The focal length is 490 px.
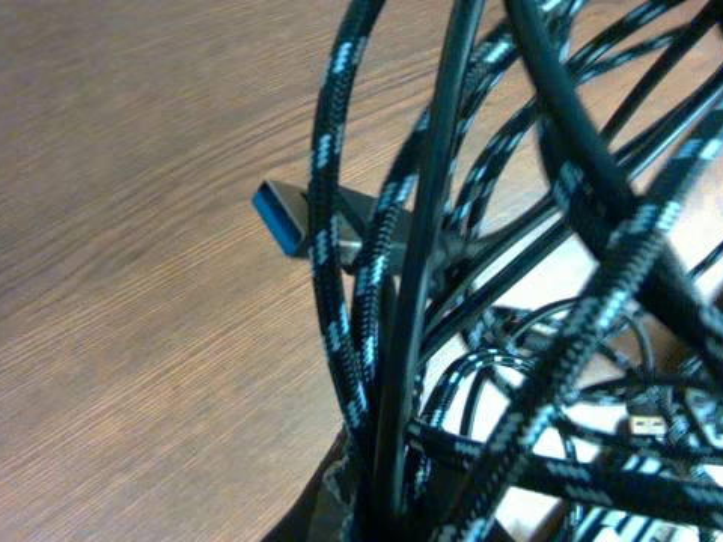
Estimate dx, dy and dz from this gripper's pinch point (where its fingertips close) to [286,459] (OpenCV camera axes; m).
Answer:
(-0.051, 0.079, 0.200)

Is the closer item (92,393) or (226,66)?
(92,393)

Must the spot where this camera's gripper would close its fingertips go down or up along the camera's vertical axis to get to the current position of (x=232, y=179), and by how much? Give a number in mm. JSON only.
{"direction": "up", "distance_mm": 90}

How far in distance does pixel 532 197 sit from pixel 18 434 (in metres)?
0.368

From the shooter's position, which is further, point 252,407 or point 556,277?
point 556,277

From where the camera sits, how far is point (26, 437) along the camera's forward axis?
0.252 metres

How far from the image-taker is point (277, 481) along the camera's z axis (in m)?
0.292

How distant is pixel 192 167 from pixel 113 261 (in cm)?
6.9

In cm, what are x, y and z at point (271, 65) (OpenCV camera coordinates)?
(-5.8, -13.5, 32.7)

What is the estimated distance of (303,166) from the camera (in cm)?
32.6

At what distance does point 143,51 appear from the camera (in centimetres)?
29.9

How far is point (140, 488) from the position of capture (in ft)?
0.874

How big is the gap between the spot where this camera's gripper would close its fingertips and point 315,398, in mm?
219

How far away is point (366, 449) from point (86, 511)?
246 millimetres

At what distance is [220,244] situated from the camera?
299 millimetres

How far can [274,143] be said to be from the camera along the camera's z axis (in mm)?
320

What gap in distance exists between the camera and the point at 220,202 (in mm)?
303

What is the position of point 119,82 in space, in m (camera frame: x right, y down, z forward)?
(-0.138, -0.109, 0.292)

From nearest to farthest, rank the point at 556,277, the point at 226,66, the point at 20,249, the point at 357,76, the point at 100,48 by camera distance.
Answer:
the point at 20,249, the point at 100,48, the point at 226,66, the point at 357,76, the point at 556,277

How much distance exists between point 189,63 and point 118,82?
0.137 ft

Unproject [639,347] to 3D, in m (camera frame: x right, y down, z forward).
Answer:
(0.248, 0.068, 0.416)

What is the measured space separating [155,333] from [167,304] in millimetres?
17

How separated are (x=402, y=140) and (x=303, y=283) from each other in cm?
12.9

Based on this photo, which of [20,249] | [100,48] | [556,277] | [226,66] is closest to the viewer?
[20,249]

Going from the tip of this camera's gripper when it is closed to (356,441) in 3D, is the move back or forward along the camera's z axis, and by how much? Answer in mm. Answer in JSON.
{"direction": "back", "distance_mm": 18}

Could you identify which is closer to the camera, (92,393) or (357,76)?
(92,393)

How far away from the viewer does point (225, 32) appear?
319mm
